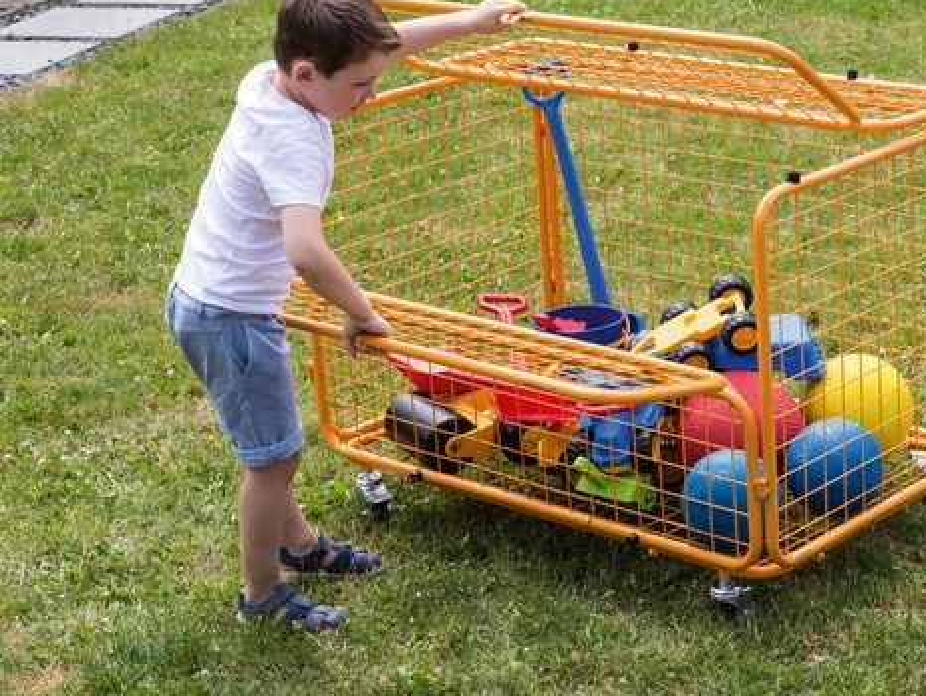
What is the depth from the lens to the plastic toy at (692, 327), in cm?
412.5
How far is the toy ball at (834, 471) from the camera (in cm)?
397.3
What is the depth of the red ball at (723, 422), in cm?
401.2
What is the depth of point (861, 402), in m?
4.148
